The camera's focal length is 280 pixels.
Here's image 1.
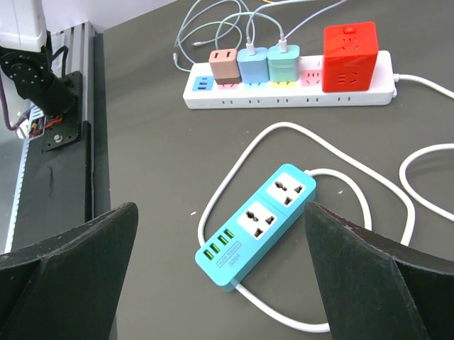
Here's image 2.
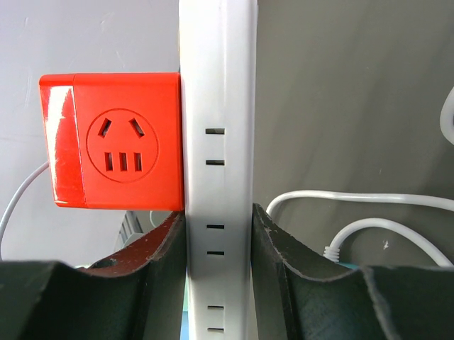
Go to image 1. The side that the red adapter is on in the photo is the right.
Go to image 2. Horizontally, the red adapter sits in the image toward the left.
